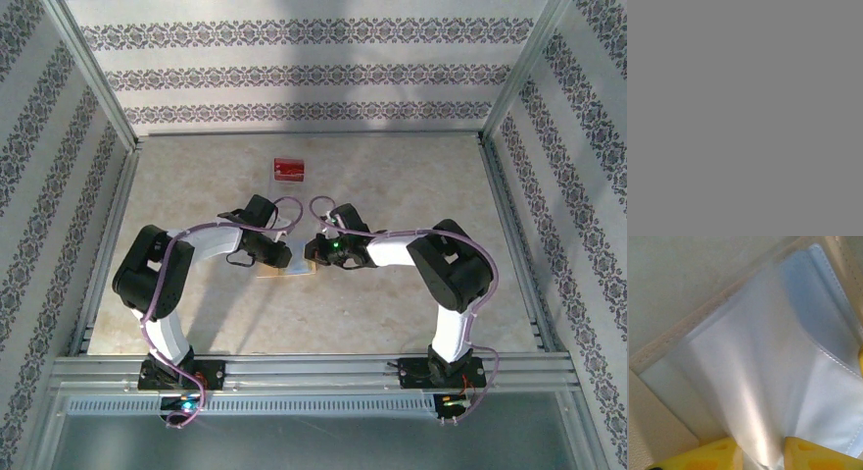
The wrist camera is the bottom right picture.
[request] Find the gripper displacement, left-right and up-down in the camera view, that aligns it with the holder seen at (639, 411). Roughly is fine.
[reply] Translate 0.05 m left and 0.02 m up.
